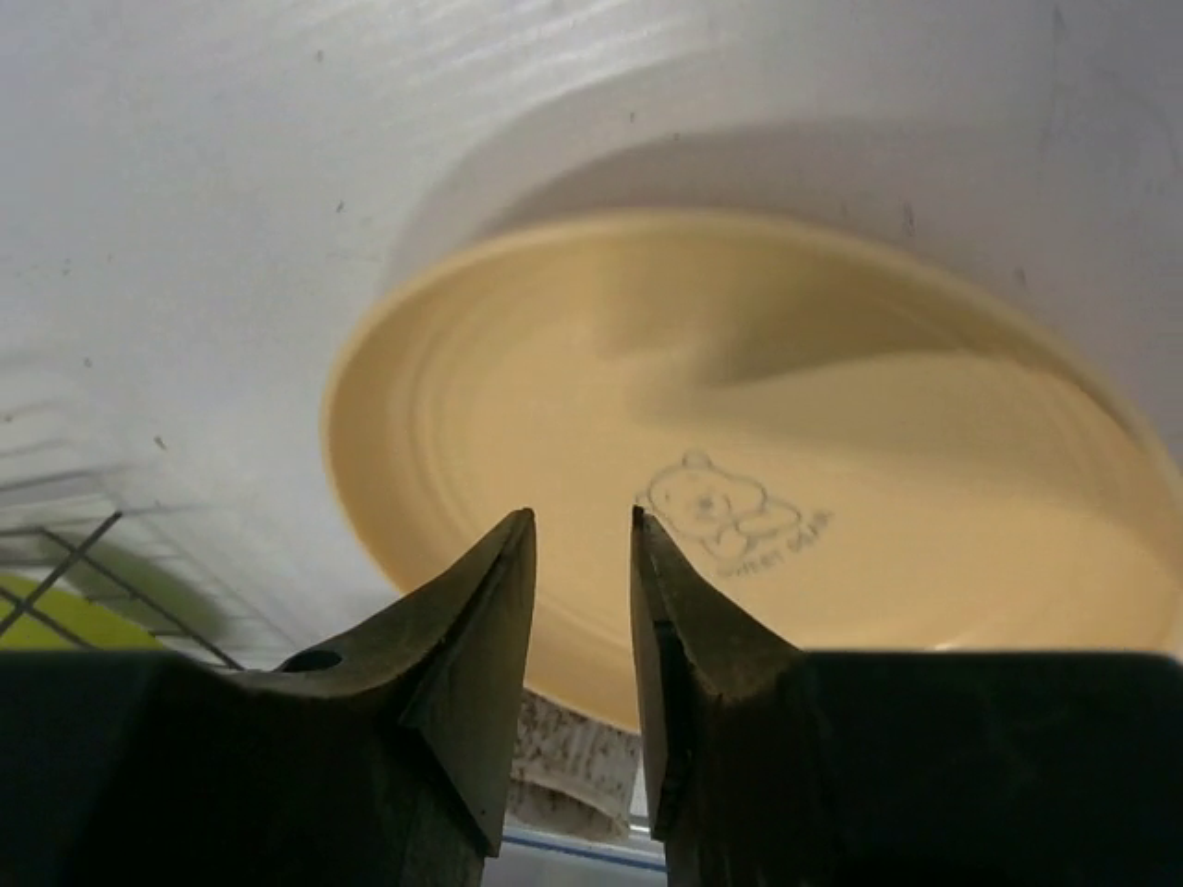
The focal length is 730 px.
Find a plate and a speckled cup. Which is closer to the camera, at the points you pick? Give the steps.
Plate: at (860, 442), depth ≈ 16.9 cm
Speckled cup: at (573, 771), depth ≈ 29.4 cm
Depths: 16.9 < 29.4
Answer: plate
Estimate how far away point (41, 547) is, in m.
0.366
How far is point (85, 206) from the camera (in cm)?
18.5
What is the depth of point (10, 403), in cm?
27.4
